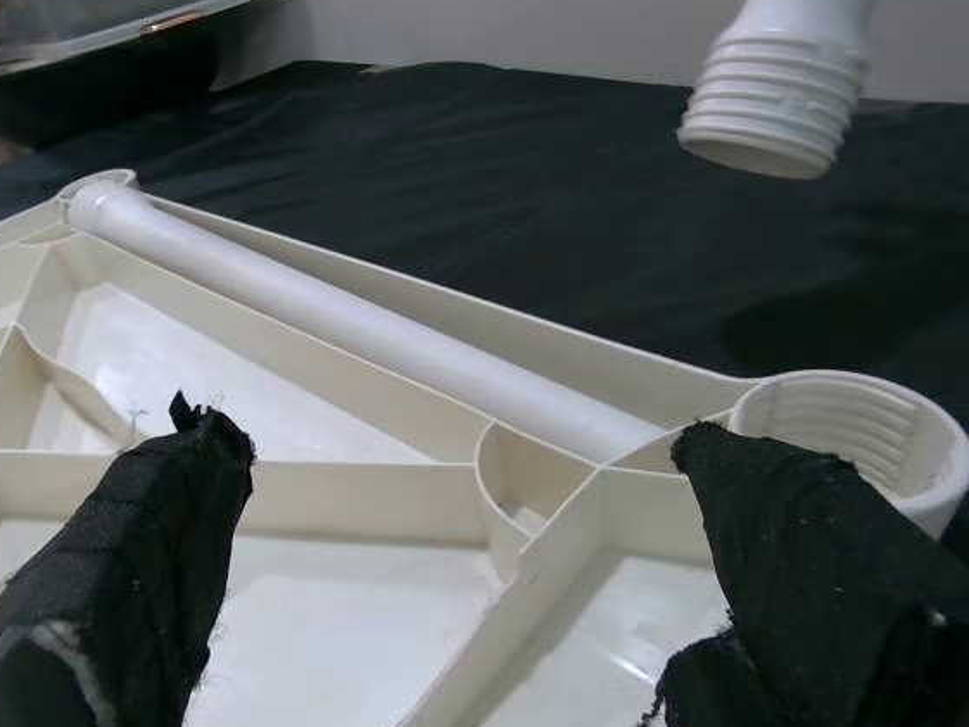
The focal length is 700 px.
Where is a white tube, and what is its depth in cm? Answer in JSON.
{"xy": [779, 87], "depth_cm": 22.8}
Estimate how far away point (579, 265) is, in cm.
35.5
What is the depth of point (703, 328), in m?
0.290
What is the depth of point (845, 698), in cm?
6.7
